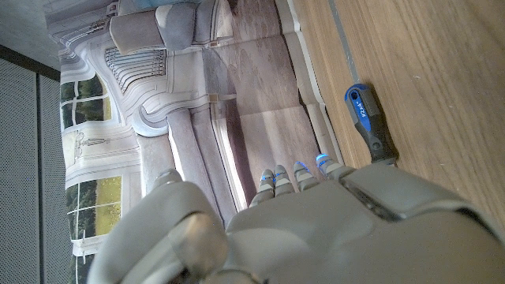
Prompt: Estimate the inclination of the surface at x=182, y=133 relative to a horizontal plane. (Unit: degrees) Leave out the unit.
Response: 74

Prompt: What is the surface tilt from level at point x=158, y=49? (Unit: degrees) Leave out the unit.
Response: 82

